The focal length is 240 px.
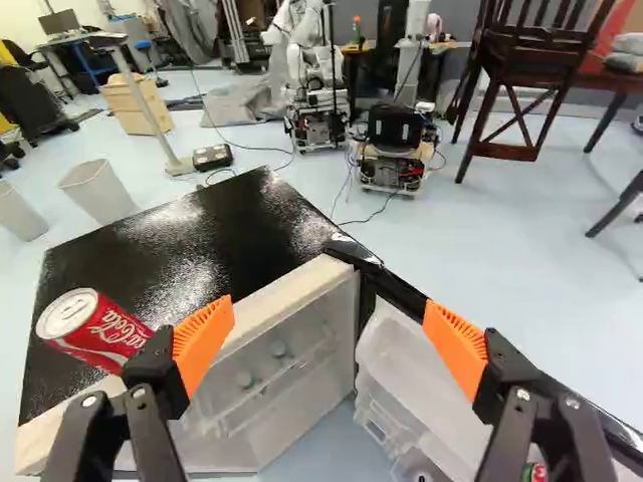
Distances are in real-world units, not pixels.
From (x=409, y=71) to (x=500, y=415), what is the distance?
1.780 meters

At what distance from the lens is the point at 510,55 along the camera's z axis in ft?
4.147

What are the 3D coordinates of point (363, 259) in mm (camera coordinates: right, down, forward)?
(47, 13, 356)

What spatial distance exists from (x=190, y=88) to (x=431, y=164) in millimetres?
4676

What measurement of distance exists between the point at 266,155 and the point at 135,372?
2.589 metres

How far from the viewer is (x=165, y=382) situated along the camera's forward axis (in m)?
0.108

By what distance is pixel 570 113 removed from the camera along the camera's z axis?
8.635 ft

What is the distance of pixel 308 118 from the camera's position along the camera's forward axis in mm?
2191

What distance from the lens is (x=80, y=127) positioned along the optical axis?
3.514 m

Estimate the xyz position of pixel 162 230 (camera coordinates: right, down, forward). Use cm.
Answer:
(-33.0, -4.0, 46.8)

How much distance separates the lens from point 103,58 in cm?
459.8

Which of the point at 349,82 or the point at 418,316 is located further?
the point at 349,82

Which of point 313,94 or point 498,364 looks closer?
point 498,364

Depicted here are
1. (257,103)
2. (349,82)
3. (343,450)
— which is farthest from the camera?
(257,103)

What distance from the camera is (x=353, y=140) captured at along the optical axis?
64.01 inches

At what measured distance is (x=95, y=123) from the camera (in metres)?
3.560

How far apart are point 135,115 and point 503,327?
407.4 centimetres

